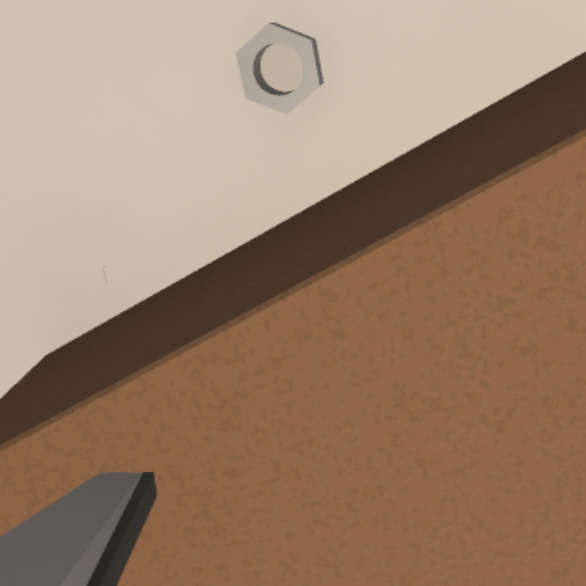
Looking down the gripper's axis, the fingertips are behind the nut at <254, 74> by 71mm.
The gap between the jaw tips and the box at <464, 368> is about 22mm.
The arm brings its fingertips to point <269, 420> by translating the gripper 19mm to the left, 3mm up and 13mm forward.
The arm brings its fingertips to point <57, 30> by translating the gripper 72mm to the left, 58mm up and 79mm forward.
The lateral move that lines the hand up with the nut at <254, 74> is 29mm to the left.
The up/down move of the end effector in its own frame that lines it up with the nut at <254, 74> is 50mm up.
